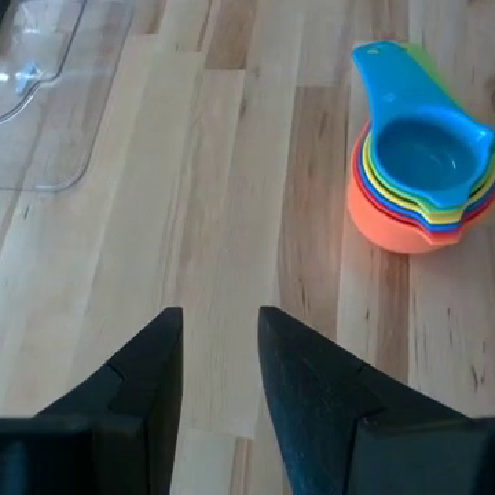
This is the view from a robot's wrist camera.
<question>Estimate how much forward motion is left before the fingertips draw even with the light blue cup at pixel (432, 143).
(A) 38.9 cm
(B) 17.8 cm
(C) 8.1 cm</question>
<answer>(B)</answer>
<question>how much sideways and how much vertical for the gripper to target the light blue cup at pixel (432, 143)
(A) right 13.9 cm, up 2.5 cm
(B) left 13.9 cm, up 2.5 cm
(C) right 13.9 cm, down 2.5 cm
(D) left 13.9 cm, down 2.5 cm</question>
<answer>(A)</answer>
